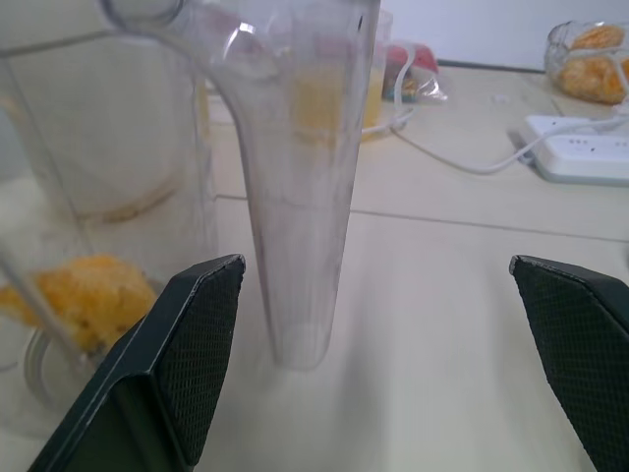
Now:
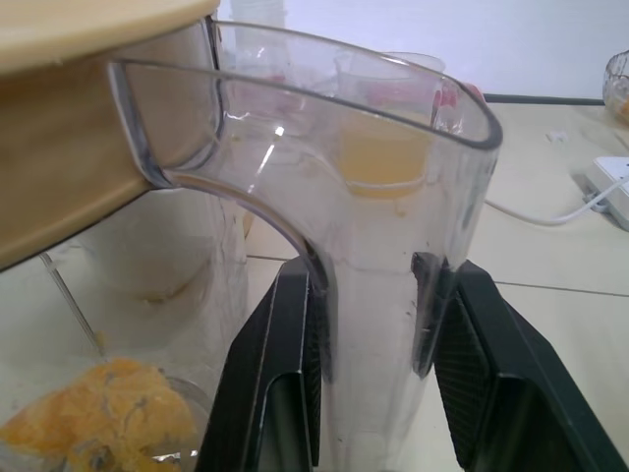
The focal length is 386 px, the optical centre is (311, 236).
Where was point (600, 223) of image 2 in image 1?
[525, 174]
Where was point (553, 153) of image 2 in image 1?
[494, 114]
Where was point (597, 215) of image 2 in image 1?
[523, 167]
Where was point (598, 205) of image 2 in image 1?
[524, 156]
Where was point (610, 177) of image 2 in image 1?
[536, 132]
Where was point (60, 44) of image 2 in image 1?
out of view
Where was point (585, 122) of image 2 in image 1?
[526, 87]
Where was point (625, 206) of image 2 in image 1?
[548, 159]
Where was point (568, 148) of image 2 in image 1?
[508, 110]
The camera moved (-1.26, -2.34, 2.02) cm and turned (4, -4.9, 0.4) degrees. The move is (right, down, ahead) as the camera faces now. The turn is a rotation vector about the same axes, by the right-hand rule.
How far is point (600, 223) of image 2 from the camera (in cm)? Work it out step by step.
Match in image 1: (525, 174)
Lens distortion: small
Without the rotation = (525, 174) rotated by (-4, 4.9, -0.4) degrees = (568, 197)
Shift in x = 568 - 600 = -32 px
Pixels from centre = 568 - 311 = 257 px
Depth = (focal length * move right - pixels from centre * move ahead) / shift = (386 * (-1.26) - 257 * 2.02) / (-32) = (-486.36 - 519.14) / (-32) = -1005.5 / (-32) = 31.4 cm
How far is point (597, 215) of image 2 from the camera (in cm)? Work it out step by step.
Match in image 1: (523, 167)
Lens distortion: small
Without the rotation = (523, 167) rotated by (-4, 4.9, -0.4) degrees = (565, 190)
Shift in x = 565 - 597 = -32 px
Pixels from centre = 565 - 311 = 254 px
Depth = (focal length * move right - pixels from centre * move ahead) / shift = (386 * (-1.26) - 254 * 2.02) / (-32) = (-486.36 - 513.08) / (-32) = -999.44 / (-32) = 31.2 cm
